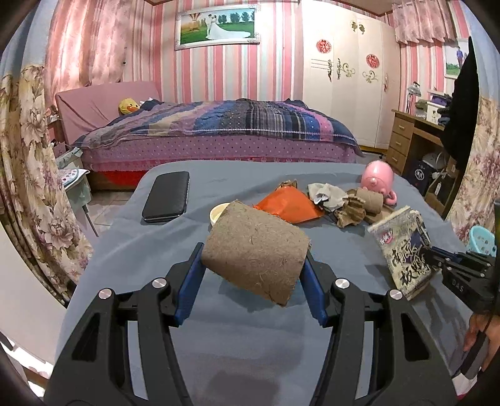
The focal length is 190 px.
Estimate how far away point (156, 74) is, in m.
2.41
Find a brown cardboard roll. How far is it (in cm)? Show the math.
Location: (255, 253)
Opposite edges: (210, 231), (301, 271)
Size in pixels = √((301 - 210)² + (271 - 231)²) = 99 px
True size ≈ 5.6 cm
Depth = focal length · true size / size in pixels = 190 · 5.6 / 99 = 10.7 cm
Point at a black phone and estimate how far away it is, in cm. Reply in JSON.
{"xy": [167, 197], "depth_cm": 33.6}
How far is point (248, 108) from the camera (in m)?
1.35
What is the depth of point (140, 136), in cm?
105.9
